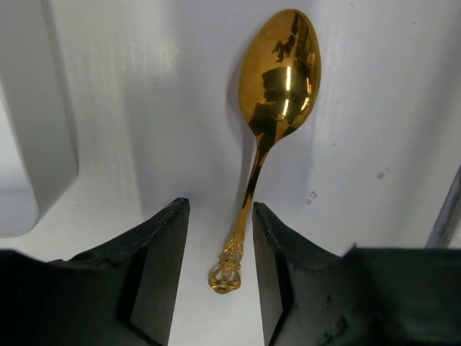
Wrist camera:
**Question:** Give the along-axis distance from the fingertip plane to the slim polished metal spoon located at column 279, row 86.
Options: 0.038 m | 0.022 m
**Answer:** 0.022 m

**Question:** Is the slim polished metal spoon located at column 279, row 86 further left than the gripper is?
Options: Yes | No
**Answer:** No

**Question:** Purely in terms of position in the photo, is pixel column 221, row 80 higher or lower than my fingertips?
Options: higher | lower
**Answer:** higher

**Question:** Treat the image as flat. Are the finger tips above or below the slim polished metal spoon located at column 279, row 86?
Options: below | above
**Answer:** below

